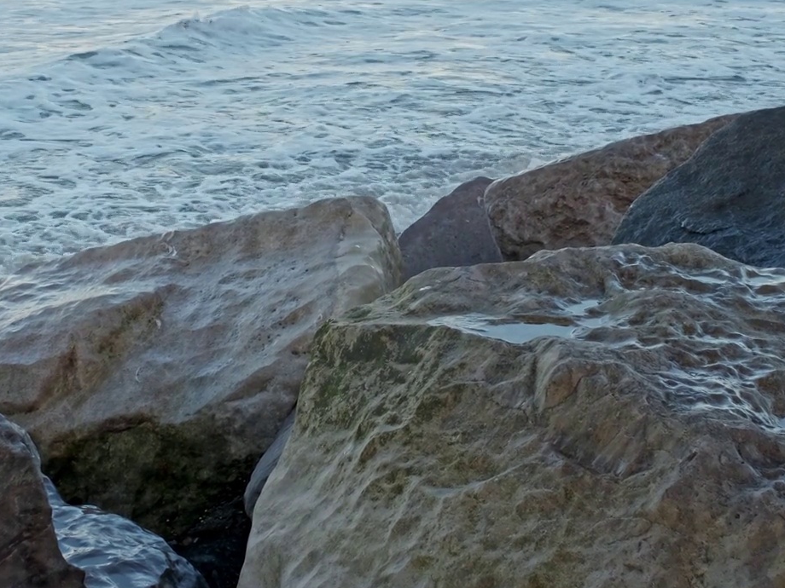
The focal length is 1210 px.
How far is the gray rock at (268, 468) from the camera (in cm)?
317.0
